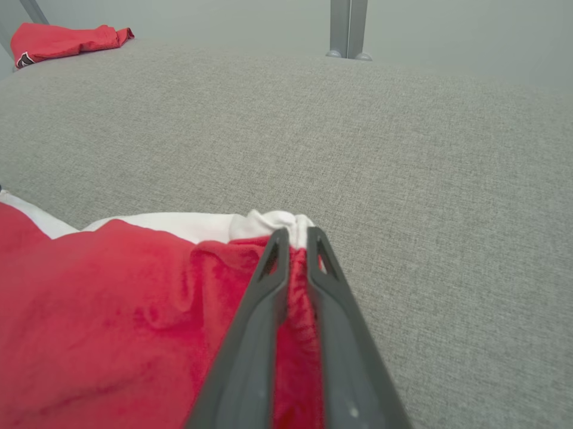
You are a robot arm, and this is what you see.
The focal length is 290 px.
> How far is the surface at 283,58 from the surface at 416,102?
17.0 cm
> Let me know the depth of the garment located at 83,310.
12.1 cm
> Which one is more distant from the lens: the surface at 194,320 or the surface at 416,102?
the surface at 416,102
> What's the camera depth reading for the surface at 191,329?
12.0 cm
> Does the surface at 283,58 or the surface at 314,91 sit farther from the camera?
the surface at 283,58
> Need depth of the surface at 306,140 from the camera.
24.1 cm
